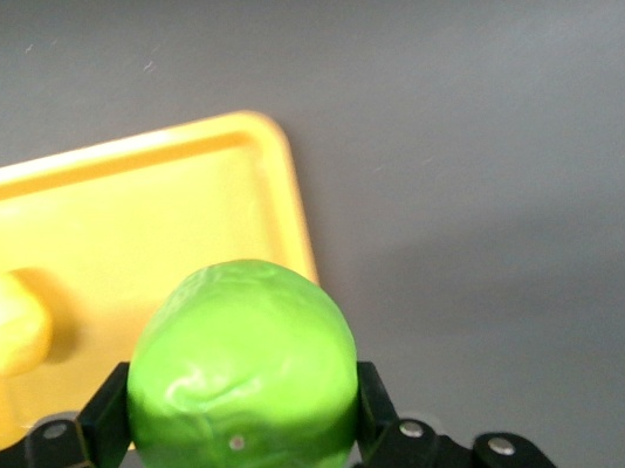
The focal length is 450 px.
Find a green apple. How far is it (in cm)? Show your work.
Location: (244, 373)
Endpoints: (128, 382), (356, 382)
Size in pixels = 356 - 128 = 228 px
Real size ≈ 7.0 cm
Depth = focal length · real size / size in pixels = 450 · 7.0 / 228 = 13.8 cm
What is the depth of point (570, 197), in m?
0.387
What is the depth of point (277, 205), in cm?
36.0
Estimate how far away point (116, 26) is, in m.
0.379
